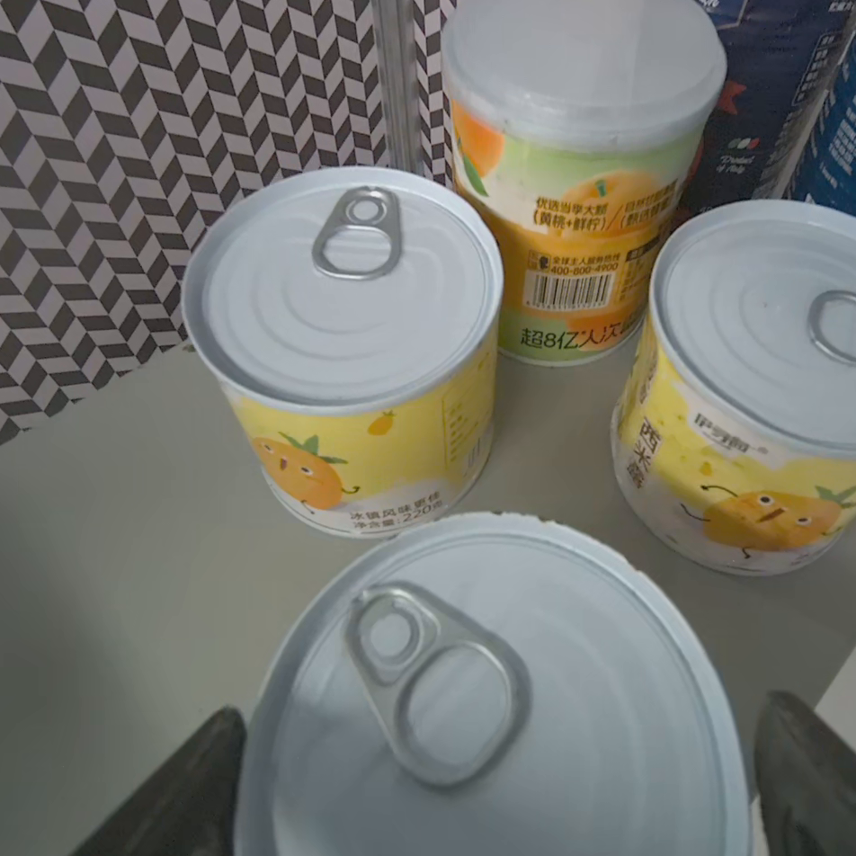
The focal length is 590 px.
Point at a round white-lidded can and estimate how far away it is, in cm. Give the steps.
Location: (340, 288)
Edge pixels: (236, 414), (500, 270)
Size in pixels = √((500 - 236)² + (414 - 270)²) = 301 px
Real size ≈ 7.0 cm
Distance from the camera = focal length · real size / size in pixels = 590 · 7.0 / 301 = 13.7 cm
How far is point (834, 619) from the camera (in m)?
0.167
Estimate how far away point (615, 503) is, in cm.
18.5
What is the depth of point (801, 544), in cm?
15.6
